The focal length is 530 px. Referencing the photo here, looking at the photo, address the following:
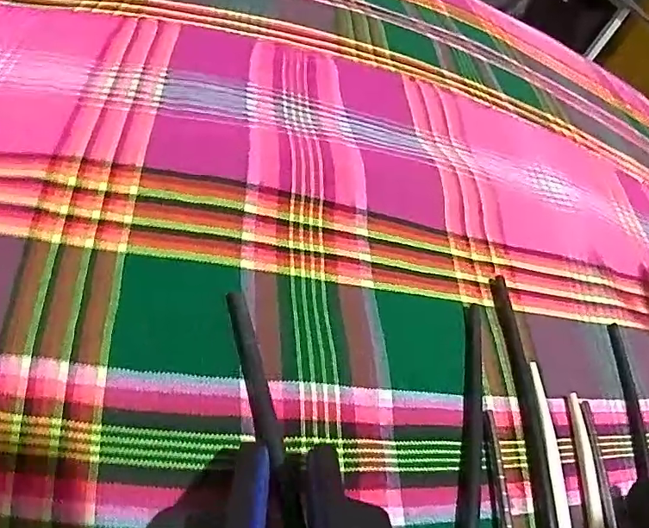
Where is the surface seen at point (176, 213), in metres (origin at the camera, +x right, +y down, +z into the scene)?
(-0.045, -0.016, 0.157)

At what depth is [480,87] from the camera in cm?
29.8

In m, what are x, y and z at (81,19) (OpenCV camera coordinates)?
(-0.106, -0.113, 0.203)

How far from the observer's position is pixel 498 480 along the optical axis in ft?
0.48

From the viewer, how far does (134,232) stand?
5.82 inches

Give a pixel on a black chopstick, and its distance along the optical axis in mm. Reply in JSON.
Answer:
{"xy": [252, 360], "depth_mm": 139}

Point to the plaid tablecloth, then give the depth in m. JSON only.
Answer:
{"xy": [37, 110], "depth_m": 0.161}

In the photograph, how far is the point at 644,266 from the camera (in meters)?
0.26

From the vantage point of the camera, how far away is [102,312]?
0.13 meters

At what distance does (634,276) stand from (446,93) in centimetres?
14.0

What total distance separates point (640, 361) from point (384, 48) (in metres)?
0.21

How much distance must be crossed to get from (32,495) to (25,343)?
0.04 meters

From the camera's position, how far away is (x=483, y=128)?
10.50 inches

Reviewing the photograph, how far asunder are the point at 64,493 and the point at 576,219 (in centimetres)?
25.2

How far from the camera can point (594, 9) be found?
122.8 centimetres

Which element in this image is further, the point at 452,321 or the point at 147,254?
the point at 452,321

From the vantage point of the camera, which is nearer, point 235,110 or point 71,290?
point 71,290

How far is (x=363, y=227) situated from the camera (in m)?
0.18

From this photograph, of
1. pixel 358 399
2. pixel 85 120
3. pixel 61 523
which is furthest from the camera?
pixel 85 120
